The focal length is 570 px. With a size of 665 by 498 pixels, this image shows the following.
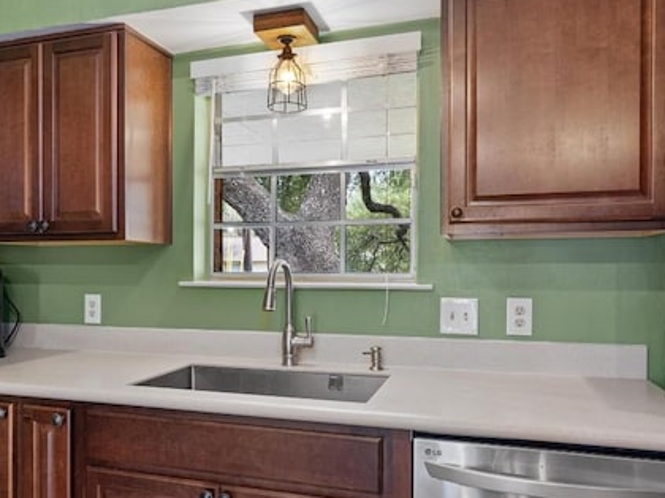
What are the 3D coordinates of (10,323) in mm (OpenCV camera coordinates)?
(-1399, 324, 2436)

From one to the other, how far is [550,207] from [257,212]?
113cm

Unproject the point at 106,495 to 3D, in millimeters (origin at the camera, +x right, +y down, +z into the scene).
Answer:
(-637, 697, 1575)

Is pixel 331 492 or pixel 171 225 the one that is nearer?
pixel 331 492

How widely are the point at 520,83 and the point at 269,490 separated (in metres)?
1.28

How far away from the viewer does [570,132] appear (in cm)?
158

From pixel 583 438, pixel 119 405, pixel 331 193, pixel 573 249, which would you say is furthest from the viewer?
pixel 331 193

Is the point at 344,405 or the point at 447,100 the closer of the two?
the point at 344,405

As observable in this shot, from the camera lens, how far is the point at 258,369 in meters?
2.00

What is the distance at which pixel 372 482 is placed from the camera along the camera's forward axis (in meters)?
1.37

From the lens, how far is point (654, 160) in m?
1.51

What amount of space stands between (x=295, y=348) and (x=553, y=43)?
4.10 feet

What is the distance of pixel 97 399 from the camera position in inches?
61.8

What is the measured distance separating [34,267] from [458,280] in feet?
5.79

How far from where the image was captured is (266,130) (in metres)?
2.27

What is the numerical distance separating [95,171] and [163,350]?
2.40 feet

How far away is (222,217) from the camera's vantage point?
2322 millimetres

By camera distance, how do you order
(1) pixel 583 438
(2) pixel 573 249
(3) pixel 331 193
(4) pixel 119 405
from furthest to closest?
(3) pixel 331 193 → (2) pixel 573 249 → (4) pixel 119 405 → (1) pixel 583 438

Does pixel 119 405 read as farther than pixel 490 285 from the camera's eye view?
No

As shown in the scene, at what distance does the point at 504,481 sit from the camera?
4.10ft

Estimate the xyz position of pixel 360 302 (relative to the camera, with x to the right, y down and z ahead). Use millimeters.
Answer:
(98, 194, 2051)

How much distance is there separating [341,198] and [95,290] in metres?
1.09

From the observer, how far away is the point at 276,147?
2.26m
